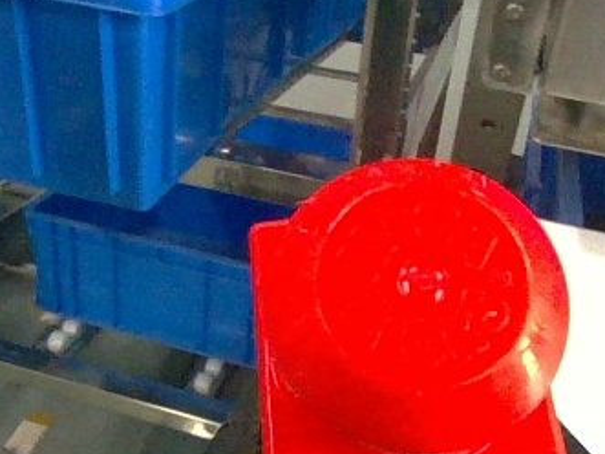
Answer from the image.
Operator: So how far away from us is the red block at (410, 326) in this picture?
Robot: 7 cm
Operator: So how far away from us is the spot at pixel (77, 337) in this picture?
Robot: 106 cm
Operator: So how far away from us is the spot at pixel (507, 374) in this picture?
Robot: 7 cm
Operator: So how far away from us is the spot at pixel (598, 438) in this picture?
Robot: 37 cm
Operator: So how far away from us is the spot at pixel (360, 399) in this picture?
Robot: 7 cm
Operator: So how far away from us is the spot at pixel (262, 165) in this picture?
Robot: 69 cm
